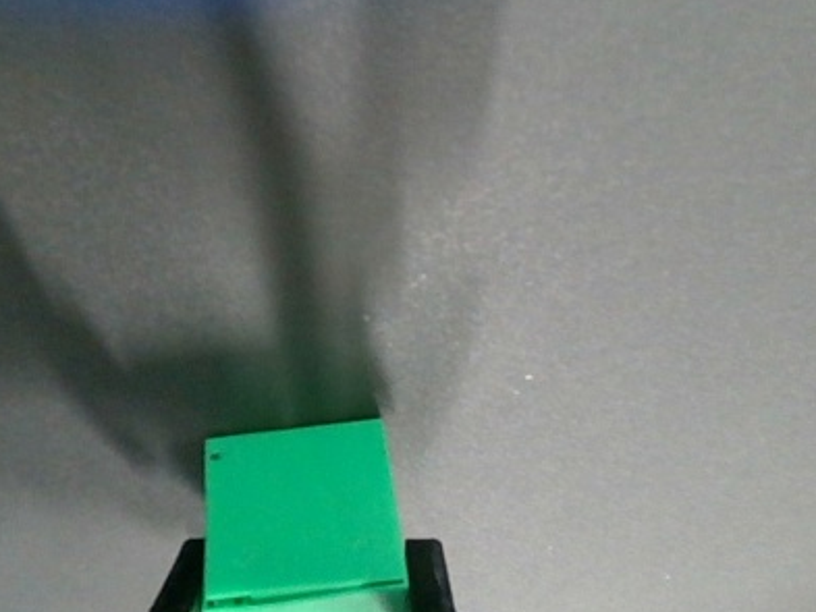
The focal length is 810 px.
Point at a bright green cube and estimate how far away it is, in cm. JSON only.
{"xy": [300, 544], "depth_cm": 13.7}
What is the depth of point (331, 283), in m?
0.13
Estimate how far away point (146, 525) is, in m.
0.17
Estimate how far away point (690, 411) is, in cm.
17.3
